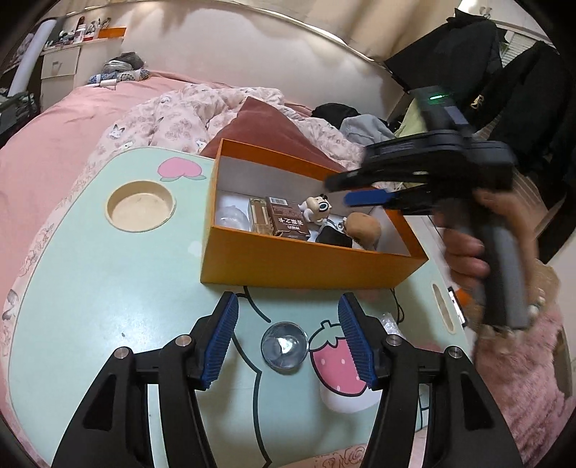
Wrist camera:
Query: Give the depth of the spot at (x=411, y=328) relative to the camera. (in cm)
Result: Looks like 23.6 centimeters.
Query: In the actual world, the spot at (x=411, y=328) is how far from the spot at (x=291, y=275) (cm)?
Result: About 18.4 centimeters apart.
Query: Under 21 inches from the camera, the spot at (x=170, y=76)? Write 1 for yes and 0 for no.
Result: 0
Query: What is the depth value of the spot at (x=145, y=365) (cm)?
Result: Close to 6.2 centimeters.
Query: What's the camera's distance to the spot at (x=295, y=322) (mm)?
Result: I'd say 184 millimeters.
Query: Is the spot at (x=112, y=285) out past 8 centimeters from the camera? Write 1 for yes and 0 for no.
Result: 1
